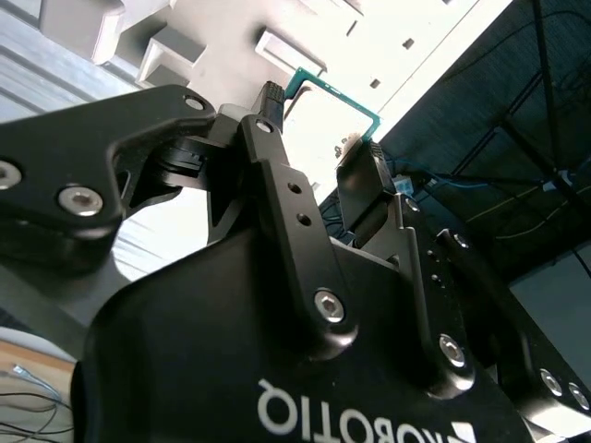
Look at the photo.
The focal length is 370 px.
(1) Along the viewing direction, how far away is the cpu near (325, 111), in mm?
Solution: approximately 144 mm
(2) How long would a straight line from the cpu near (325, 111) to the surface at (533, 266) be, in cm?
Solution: approximately 129.1 cm
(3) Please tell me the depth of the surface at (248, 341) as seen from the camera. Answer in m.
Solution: approximately 0.064 m
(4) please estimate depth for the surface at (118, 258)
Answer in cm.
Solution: approximately 47.3 cm
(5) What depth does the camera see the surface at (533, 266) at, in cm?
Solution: approximately 116.9 cm
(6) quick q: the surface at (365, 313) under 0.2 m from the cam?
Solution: yes
